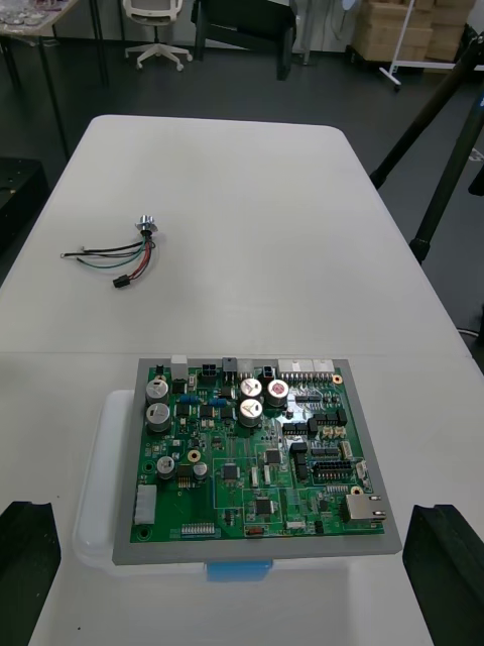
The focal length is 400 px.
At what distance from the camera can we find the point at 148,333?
561 millimetres

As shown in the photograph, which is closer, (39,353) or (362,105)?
(39,353)

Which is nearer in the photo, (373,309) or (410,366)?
(410,366)

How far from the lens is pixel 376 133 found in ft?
10.446

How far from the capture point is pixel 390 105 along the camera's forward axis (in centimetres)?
369.6

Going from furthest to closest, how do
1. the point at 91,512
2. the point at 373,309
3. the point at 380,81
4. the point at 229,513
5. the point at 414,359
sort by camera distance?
1. the point at 380,81
2. the point at 373,309
3. the point at 414,359
4. the point at 91,512
5. the point at 229,513

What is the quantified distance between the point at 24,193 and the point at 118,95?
197.0 cm

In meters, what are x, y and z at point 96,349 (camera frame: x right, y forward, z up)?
(-0.189, 0.535, -0.035)

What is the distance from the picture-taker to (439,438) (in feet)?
1.577

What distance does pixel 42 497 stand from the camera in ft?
1.295

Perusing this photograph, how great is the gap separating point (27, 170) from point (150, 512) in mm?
2214

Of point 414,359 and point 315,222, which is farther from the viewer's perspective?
point 315,222

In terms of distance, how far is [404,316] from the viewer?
63.3 cm

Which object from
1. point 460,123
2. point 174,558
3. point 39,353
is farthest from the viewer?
point 460,123

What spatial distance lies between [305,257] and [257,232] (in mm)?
111

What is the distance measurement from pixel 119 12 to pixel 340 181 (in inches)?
179.79

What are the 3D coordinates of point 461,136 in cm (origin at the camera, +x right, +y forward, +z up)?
(53.8, 93.7, 44.8)

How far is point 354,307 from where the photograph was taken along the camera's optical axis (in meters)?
0.637

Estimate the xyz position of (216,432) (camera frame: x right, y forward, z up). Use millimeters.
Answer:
(-16, 312, -85)

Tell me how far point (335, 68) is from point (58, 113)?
11.489 ft

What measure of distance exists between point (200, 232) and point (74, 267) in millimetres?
236

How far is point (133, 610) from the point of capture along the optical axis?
1.123ft

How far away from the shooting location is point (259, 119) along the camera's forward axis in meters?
3.226
